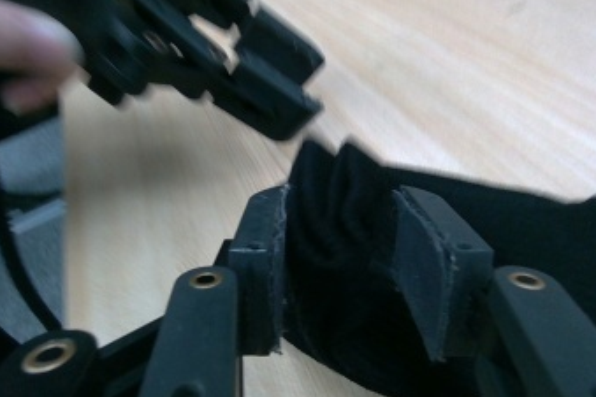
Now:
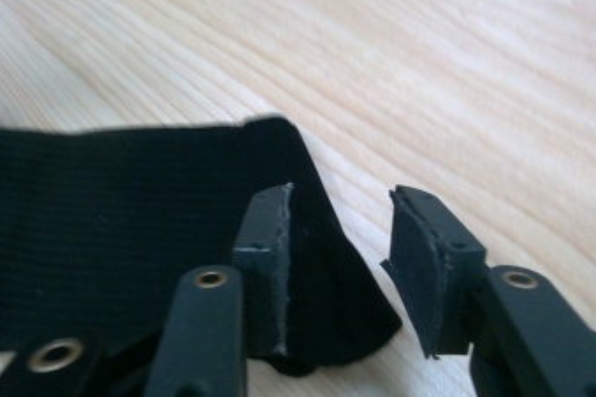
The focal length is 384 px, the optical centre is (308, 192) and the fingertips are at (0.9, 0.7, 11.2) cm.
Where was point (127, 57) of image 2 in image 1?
[441, 86]
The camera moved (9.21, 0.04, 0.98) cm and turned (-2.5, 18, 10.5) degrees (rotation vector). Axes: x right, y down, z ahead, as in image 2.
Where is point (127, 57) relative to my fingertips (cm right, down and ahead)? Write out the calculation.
Same point in image 1: (441, 86)
Lens distortion: small
With the camera's turn undone = (441, 86) rotated by (2.5, -18, -10.5) degrees = (295, 62)
Shift in x = 295 - 127 = 168 px
Pixels from centre = 295 - 308 = -13 px
Depth = (focal length × move right - pixels from centre × move ahead) / shift = (384 × 9.21 - (-13) × 0.98) / 168 = (3536.64 - (-12.74)) / 168 = 3549.38 / 168 = 21.1 cm
Right of the camera ≈ -10.1 cm
Down from the camera ≈ -7.5 cm
From the fingertips = (right, down, depth) - fingertips = (-10.1, -7.5, 21.1) - (0.9, 0.7, 11.2) = (-11.0, -8.2, 9.9) cm
Between the fingers? no
